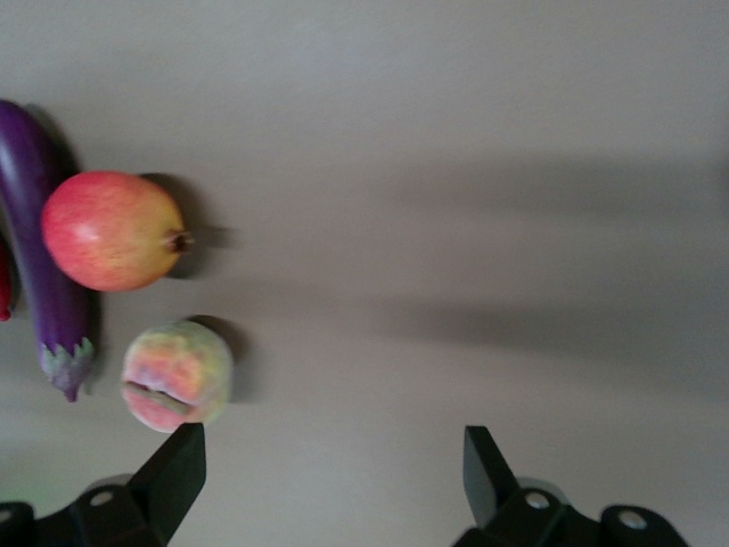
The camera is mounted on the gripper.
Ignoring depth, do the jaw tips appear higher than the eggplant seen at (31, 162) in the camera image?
No.
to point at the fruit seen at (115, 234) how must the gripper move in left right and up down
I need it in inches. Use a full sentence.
Lining the jaws up with the fruit seen at (115, 234) requires a translation of 5.3 in to the left and 2.9 in up.
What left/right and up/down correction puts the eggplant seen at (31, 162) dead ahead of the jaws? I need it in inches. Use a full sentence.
The gripper is lined up with the eggplant seen at (31, 162) once it moves 8.3 in to the left and 4.7 in up.
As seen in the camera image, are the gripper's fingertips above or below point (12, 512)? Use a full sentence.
The gripper's fingertips appear above point (12, 512) in the camera image.
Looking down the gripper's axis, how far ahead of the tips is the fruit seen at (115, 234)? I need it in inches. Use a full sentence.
The fingertips would come level with the fruit seen at (115, 234) after a forward move of 3.9 in.
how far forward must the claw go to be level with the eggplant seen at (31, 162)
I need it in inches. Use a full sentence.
The axial distance from the jaws to the eggplant seen at (31, 162) is 5.6 in.
